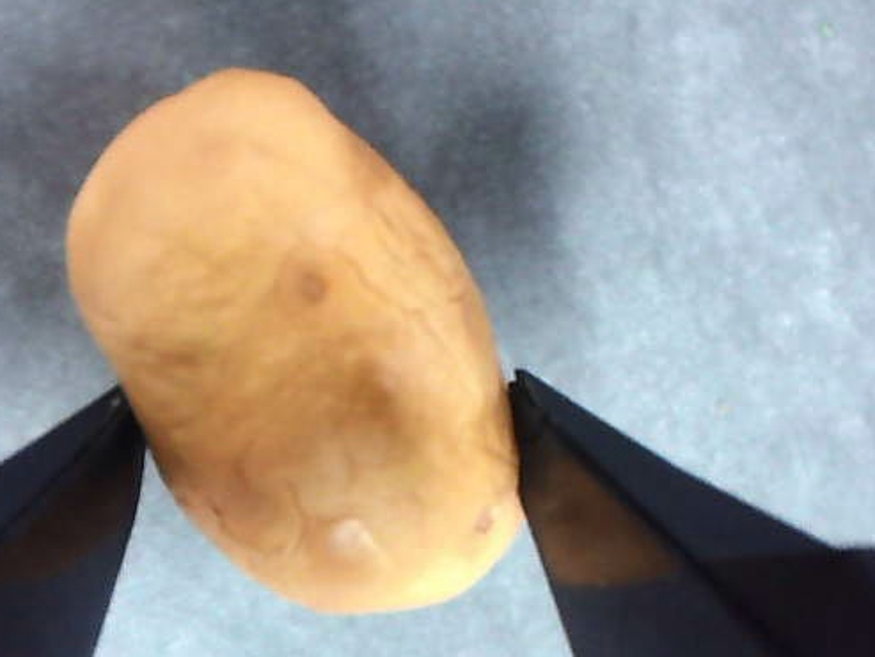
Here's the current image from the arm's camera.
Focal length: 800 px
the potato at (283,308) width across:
5.1 centimeters
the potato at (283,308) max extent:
7.8 centimeters
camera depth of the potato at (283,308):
10.2 centimeters
